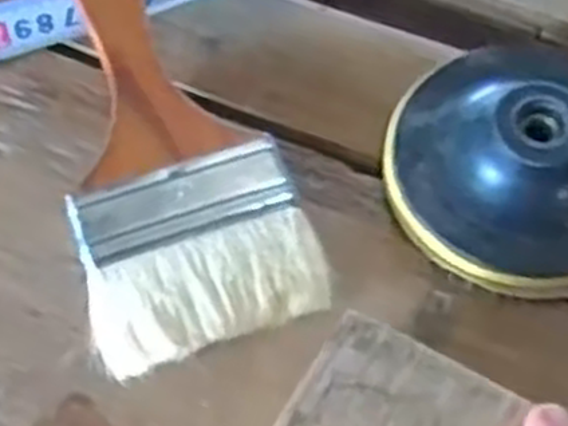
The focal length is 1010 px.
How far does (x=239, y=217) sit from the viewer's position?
33.9 cm

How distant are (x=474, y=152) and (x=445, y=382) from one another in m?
0.095

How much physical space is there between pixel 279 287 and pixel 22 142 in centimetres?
11.2

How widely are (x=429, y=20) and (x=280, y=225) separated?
12.5cm

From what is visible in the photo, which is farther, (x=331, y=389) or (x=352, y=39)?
(x=352, y=39)

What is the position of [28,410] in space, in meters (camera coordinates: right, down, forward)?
(-0.082, 0.064, 0.320)

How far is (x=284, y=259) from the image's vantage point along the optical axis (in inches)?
13.05

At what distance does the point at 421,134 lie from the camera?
1.158ft

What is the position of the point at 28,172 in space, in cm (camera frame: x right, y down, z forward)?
(-9.1, -1.5, 35.7)

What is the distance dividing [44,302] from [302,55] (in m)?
0.134

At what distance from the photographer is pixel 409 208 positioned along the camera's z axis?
34.1 cm

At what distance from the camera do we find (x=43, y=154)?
0.362m

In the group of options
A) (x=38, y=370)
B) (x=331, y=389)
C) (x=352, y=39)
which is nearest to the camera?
(x=331, y=389)

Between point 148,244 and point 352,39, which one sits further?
point 352,39

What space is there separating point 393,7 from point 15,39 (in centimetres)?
15.0

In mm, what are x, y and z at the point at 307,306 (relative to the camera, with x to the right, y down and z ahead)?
(7, 30, 329)

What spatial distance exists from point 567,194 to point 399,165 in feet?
0.178

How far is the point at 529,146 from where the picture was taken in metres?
0.332

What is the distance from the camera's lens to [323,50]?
0.386 m

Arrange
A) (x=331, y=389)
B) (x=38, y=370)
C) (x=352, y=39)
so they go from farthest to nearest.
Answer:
(x=352, y=39), (x=38, y=370), (x=331, y=389)

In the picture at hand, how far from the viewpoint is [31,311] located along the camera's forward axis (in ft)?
1.090

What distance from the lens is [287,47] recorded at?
0.386 meters
